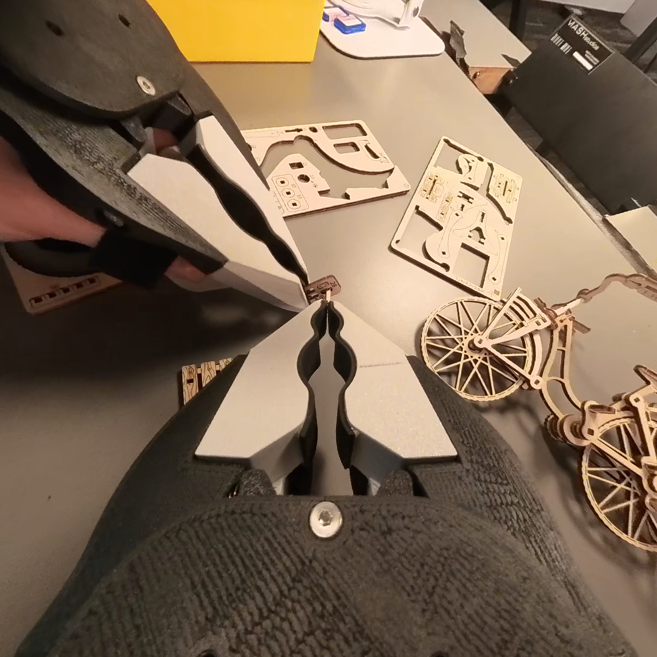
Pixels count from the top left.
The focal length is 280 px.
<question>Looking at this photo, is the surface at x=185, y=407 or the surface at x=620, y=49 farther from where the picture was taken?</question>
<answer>the surface at x=620, y=49</answer>
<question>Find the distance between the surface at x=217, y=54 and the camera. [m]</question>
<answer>around 0.244 meters</answer>
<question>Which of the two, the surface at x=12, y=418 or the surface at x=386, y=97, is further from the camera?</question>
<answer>the surface at x=386, y=97</answer>
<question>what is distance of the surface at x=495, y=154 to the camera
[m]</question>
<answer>around 0.286 meters</answer>
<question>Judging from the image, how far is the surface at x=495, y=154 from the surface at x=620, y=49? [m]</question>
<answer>around 4.635 meters</answer>
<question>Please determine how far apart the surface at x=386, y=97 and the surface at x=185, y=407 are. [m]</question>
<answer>around 0.350 meters</answer>
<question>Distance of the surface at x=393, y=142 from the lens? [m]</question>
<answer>around 0.258 meters</answer>
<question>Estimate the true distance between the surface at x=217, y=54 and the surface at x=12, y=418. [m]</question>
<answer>around 0.310 meters</answer>
